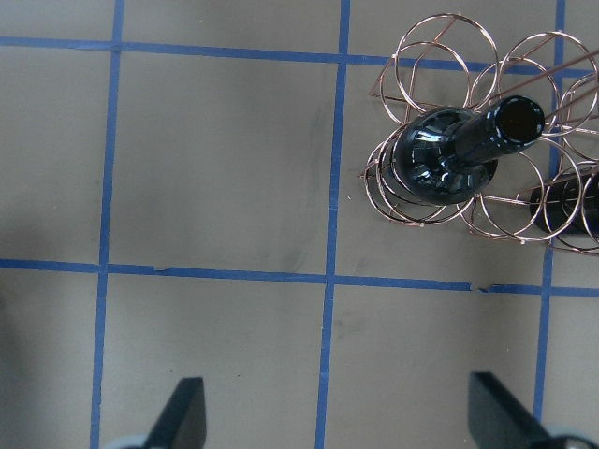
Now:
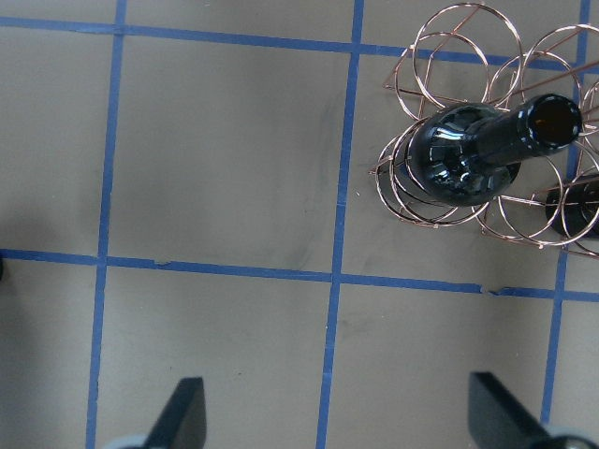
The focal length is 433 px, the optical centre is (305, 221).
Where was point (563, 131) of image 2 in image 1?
[528, 129]
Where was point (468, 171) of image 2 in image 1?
[447, 171]
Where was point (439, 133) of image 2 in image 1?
[420, 136]
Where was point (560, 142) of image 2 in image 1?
[525, 140]
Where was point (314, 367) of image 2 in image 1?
[311, 367]
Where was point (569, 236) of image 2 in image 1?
[551, 232]
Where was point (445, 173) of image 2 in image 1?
[427, 173]
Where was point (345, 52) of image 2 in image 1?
[333, 63]
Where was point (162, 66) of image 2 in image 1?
[158, 80]
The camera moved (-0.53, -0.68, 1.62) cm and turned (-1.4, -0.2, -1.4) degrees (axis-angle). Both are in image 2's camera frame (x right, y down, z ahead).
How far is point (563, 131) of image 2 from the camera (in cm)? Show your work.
Match in image 1: (528, 129)
Lens distortion: small
Corrected for the turn = (528, 129) rotated by (1.4, 0.2, 1.4) degrees = (533, 123)
Parallax in x = 533 - 563 = -30 px
Pixels from centre = 533 - 305 = 228 px
Depth = (focal length × move right - pixels from centre × move ahead) / parallax = (433 × (-0.53) - 228 × 1.62) / (-30) = (-229.49 - 369.36) / (-30) = -598.85 / (-30) = 20.0 cm
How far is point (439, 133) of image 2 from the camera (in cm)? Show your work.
Match in image 1: (420, 136)
Lens distortion: small
Corrected for the turn = (420, 136) rotated by (1.4, 0.2, 1.4) degrees = (424, 128)
Parallax in x = 424 - 439 = -15 px
Pixels from centre = 424 - 305 = 119 px
Depth = (focal length × move right - pixels from centre × move ahead) / parallax = (433 × (-0.53) - 119 × 1.62) / (-15) = (-229.49 - 192.78) / (-15) = -422.27 / (-15) = 28.2 cm
